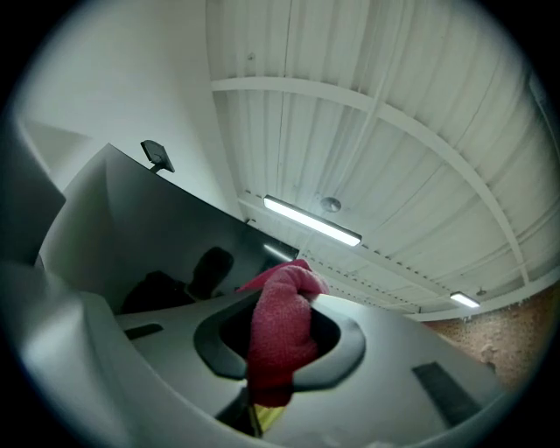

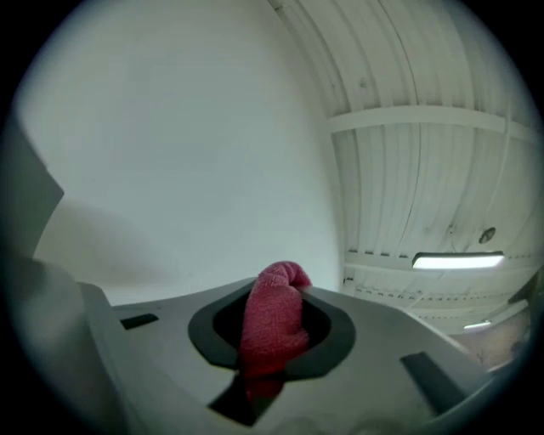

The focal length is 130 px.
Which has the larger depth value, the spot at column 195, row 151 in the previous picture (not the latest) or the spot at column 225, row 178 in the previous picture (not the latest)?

spot at column 225, row 178 in the previous picture (not the latest)

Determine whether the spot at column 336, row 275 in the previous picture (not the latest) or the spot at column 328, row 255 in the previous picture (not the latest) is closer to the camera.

spot at column 328, row 255 in the previous picture (not the latest)

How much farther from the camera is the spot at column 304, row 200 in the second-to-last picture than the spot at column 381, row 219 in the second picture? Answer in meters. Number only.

0.62

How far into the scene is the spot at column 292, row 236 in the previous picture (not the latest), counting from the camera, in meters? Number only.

2.69

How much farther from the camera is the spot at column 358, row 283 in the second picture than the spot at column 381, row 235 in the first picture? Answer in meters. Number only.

0.59

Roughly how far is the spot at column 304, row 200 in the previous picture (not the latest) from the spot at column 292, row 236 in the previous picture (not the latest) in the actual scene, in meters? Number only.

1.09

